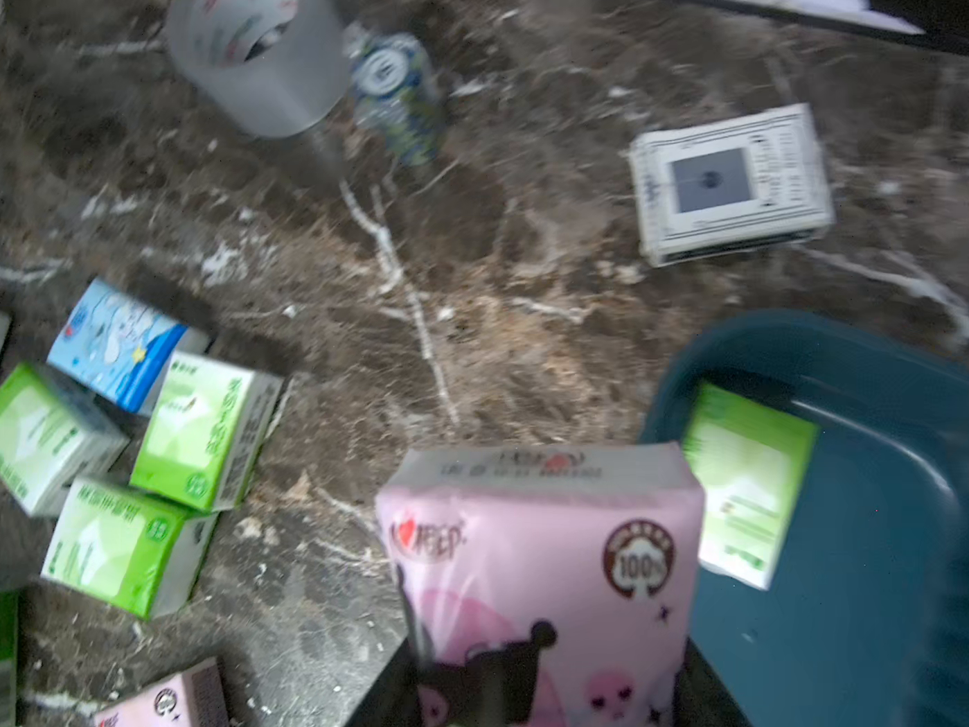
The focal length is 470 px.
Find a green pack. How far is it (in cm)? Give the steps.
Pixel: (747, 483)
Edge pixels: (708, 568), (760, 404)
Size in pixels = sqrt((760 - 708)**2 + (568 - 404)**2) = 172 px
Physical size ~ 7.1 cm
Distance = focal length * physical size / size in pixels = 470 * 7.1 / 172 = 19.4 cm
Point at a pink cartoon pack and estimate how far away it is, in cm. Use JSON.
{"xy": [540, 599], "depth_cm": 7.1}
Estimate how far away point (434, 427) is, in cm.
26.7
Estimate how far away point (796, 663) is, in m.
0.219
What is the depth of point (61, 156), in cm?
34.1
